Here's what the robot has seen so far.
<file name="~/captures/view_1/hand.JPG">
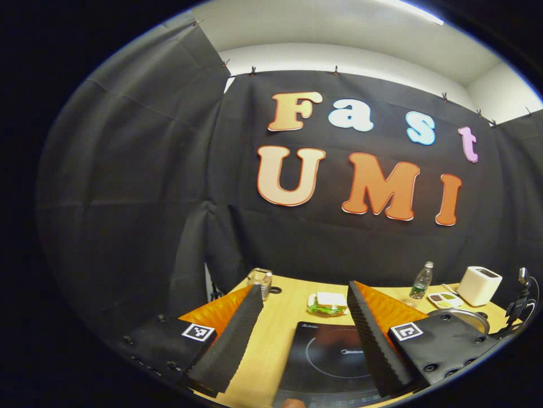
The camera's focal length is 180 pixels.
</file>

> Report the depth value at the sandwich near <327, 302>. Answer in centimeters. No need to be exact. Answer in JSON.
{"estimate_cm": 50}
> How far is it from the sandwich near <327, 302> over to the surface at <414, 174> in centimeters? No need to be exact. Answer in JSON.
{"estimate_cm": 78}
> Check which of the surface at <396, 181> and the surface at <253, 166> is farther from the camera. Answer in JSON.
{"estimate": "surface at <253, 166>"}
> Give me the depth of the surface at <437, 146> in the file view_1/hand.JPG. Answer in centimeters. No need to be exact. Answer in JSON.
{"estimate_cm": 63}
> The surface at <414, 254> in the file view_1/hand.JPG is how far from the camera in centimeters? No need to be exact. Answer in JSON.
{"estimate_cm": 67}
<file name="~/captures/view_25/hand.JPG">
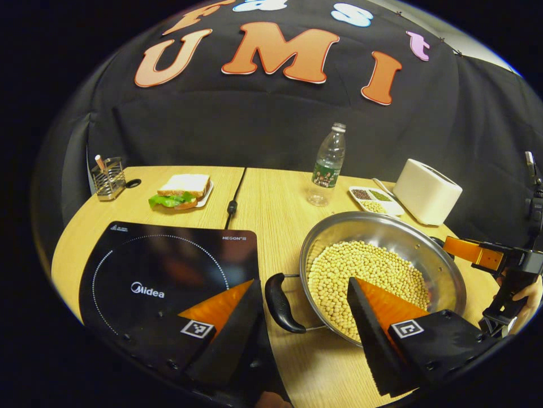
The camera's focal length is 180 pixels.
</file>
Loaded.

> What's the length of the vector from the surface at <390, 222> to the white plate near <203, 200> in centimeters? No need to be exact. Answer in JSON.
{"estimate_cm": 39}
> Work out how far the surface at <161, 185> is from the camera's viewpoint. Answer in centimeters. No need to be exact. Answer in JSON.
{"estimate_cm": 48}
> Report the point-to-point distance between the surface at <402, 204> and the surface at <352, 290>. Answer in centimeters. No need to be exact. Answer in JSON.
{"estimate_cm": 55}
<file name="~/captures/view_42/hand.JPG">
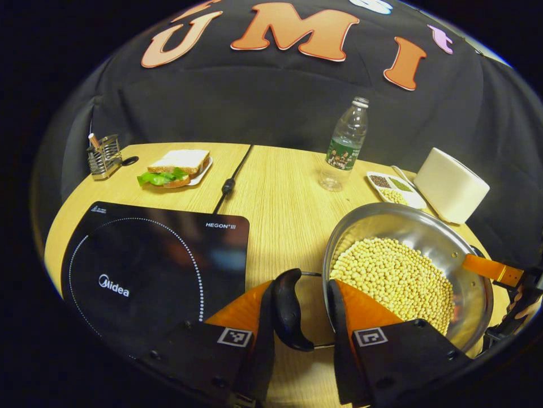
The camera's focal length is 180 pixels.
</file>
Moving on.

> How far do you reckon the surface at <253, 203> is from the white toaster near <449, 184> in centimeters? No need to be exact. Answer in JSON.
{"estimate_cm": 49}
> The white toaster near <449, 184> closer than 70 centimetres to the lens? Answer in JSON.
{"estimate": true}
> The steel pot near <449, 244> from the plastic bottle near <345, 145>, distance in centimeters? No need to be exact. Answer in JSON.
{"estimate_cm": 28}
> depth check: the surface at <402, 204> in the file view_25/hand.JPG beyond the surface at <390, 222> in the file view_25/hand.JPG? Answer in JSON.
{"estimate": true}
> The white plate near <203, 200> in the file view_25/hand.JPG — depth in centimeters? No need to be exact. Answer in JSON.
{"estimate_cm": 40}
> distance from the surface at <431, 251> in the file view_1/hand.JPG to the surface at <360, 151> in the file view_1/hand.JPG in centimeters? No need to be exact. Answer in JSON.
{"estimate_cm": 71}
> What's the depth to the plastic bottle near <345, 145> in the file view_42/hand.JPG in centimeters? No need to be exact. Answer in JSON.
{"estimate_cm": 31}
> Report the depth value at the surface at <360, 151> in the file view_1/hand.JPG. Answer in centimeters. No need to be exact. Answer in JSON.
{"estimate_cm": 76}
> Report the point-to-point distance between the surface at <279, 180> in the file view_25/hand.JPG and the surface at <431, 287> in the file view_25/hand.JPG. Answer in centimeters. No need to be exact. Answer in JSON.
{"estimate_cm": 50}
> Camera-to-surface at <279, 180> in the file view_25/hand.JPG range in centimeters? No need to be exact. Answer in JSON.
{"estimate_cm": 56}
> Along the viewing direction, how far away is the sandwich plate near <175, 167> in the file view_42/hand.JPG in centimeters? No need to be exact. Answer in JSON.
{"estimate_cm": 31}
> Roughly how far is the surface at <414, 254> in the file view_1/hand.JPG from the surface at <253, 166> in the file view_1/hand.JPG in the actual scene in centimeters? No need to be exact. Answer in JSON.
{"estimate_cm": 99}
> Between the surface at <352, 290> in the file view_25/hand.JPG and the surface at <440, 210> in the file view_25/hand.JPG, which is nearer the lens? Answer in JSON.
{"estimate": "surface at <352, 290> in the file view_25/hand.JPG"}
